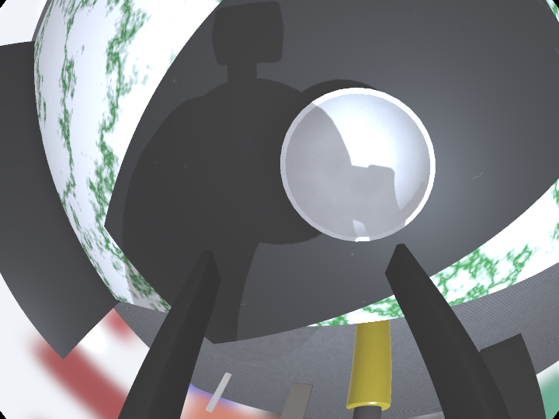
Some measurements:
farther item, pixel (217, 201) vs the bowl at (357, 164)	Pixel (217, 201)
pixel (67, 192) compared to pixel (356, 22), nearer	Pixel (356, 22)
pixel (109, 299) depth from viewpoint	0.412 meters
